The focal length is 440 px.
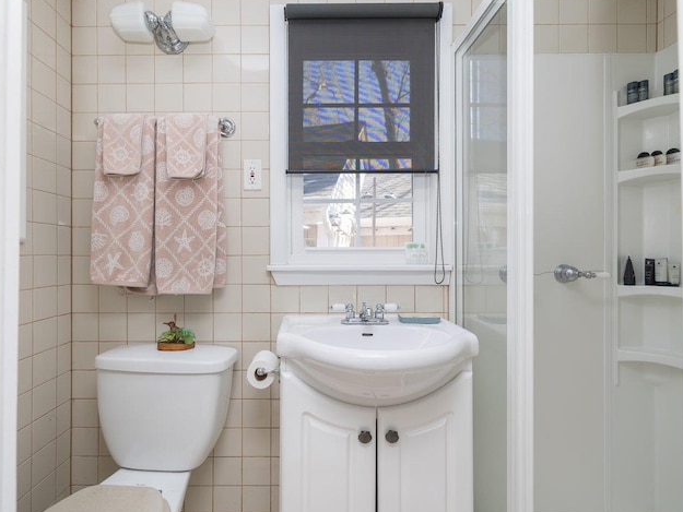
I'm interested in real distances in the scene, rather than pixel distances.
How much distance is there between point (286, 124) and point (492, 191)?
816mm

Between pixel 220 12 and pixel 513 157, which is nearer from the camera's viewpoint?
pixel 513 157

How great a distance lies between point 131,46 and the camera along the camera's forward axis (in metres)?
1.70

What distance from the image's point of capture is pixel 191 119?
1589 mm

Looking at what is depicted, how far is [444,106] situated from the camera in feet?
5.54

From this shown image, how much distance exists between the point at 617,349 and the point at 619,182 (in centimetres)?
41

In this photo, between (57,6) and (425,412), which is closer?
(425,412)

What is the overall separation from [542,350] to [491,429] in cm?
34

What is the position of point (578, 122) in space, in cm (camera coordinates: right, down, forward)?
(62, -35, 115)

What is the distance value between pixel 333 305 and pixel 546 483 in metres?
0.87

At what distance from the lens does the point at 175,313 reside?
171 cm

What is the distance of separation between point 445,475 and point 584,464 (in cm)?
37

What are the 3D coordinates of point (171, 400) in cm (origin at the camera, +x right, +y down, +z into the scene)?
(-57, 48, 147)

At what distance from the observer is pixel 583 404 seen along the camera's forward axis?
3.89 ft

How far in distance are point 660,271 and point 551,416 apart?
0.50m

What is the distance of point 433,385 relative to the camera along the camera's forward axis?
128 cm

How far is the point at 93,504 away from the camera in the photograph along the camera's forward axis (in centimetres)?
116

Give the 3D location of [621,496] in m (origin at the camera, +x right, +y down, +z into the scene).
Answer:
(0.68, 0.58, 1.08)

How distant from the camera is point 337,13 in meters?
1.64

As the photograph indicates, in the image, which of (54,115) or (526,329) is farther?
(54,115)

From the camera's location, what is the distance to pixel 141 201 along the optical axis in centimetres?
157
